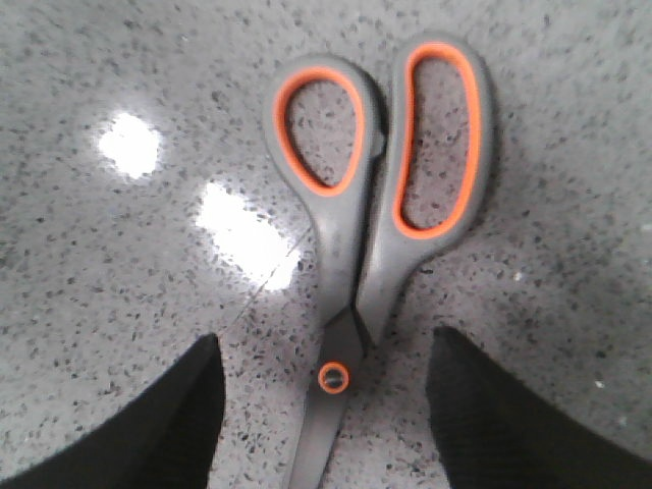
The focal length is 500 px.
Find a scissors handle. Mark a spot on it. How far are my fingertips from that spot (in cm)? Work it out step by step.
Where the fingertips would meet: pixel (332, 369), depth ~ 11.7 cm
Scissors handle: pixel (399, 245), depth ~ 17.3 cm
Forward = object depth - fingertip depth = 17.3 - 11.7 = 5.6 cm
Right of the fingertips ~ 2.4 cm
Down from the fingertips ~ -2.8 cm
Distance = sqrt(forward**2 + right**2 + down**2) = sqrt(5.6**2 + 2.4**2 + (-2.8)**2) = 6.7 cm
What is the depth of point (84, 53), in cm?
18.5
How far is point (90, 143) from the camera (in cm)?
18.5
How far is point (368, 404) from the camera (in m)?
0.179
